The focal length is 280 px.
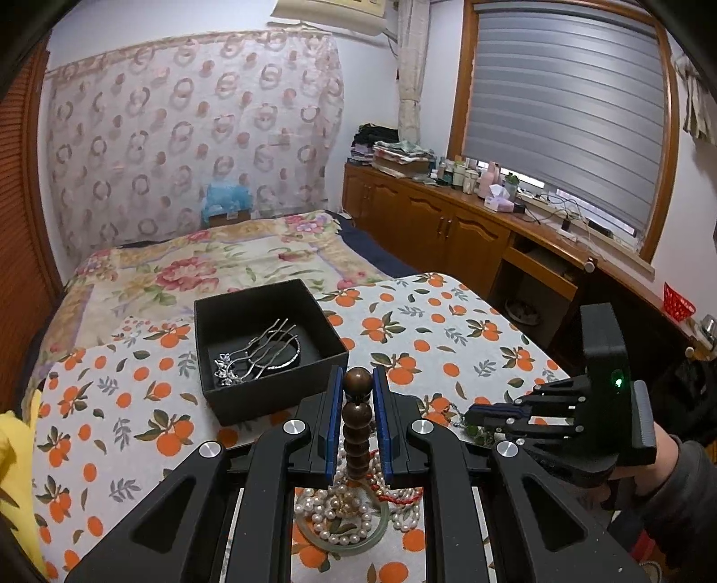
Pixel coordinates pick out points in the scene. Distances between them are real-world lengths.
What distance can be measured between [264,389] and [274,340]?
0.340 feet

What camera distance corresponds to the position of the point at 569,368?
67.2 cm

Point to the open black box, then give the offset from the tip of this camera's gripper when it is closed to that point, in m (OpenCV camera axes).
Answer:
[274,399], offset (-0.073, 0.047, 0.091)

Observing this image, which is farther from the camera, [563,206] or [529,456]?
[563,206]

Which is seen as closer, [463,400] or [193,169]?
[463,400]

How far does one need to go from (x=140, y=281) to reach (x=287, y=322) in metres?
0.936

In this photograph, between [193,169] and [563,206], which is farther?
[193,169]

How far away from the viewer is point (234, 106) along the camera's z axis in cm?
139.5

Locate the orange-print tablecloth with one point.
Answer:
(448, 332)

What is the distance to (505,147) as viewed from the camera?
4.555 ft

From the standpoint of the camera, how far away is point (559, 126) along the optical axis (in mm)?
1019

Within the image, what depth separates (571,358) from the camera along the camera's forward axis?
0.675m

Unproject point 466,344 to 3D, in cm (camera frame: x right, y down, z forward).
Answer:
(14.3, 5.2, 34.3)

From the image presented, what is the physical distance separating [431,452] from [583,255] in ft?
4.470

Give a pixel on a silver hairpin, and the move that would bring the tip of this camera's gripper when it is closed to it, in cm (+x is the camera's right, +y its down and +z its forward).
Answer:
(256, 354), offset (-11.1, 1.9, 15.1)

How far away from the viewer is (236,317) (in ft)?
0.962

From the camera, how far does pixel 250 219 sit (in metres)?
1.726

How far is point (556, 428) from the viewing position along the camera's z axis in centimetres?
15.5

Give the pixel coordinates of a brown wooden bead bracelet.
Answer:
(357,426)

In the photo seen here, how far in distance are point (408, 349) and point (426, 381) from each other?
5.1cm

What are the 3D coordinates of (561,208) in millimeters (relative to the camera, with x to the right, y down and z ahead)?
(1158, -551, 1184)
